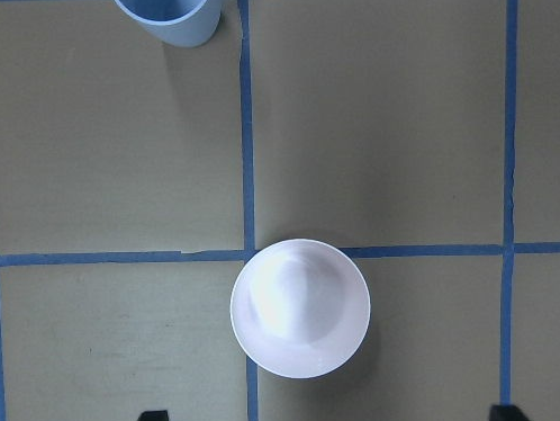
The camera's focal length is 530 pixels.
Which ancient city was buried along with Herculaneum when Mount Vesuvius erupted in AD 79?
Pompeii
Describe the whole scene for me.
A pale pinkish-white dish sits on a grey-brown surface marked with blue lines that cross to form a grid. Part of a blue cup-like container shows at the top edge, and small dark tips poke in at the bottom corners.
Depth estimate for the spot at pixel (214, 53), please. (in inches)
~18.7 inches.
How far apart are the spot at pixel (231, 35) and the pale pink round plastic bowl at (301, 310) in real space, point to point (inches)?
~10.1 inches.
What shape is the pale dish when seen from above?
It is round.
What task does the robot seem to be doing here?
It may be about to pick up or move the tableware, though nothing is being held yet, so the exact task isn't clear.
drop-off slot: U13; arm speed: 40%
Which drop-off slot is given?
The drop-off slot is U13.
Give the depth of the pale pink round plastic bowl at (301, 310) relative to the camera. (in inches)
~19.1 inches.
